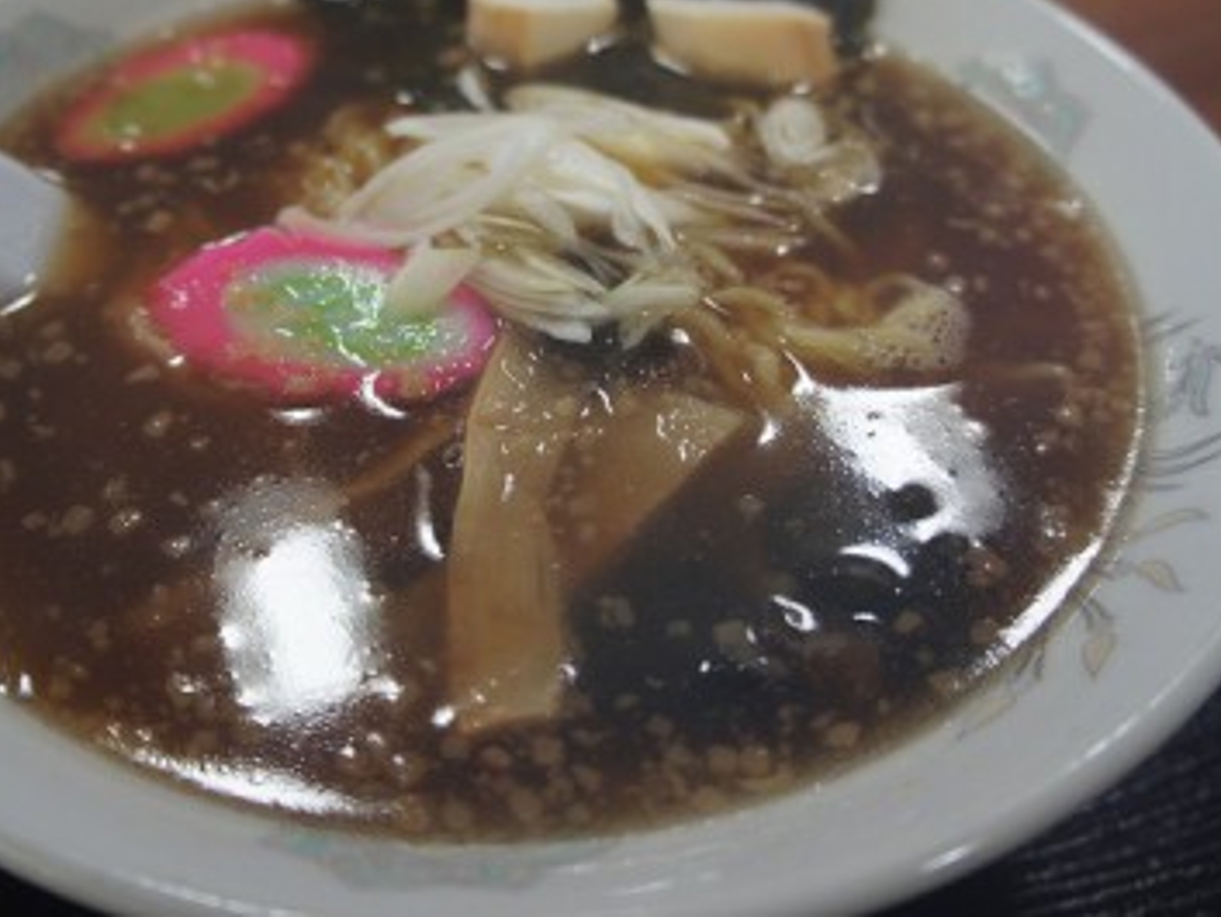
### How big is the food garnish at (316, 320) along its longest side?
Approximately 1.9 inches.

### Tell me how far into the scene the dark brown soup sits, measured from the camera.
Close to 11.6 inches.

